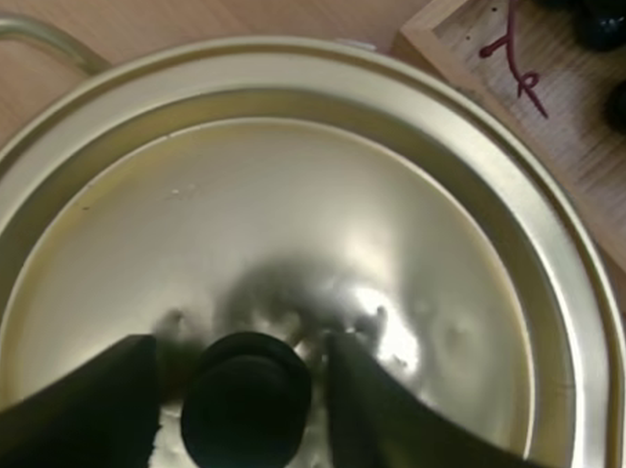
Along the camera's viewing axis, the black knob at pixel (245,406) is 104 mm out.
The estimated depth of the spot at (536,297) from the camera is 131 mm.
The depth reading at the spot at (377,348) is 129 mm.
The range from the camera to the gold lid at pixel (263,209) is 135 mm.
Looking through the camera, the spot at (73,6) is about 208 mm away.
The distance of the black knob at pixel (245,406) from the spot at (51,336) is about 62 mm.
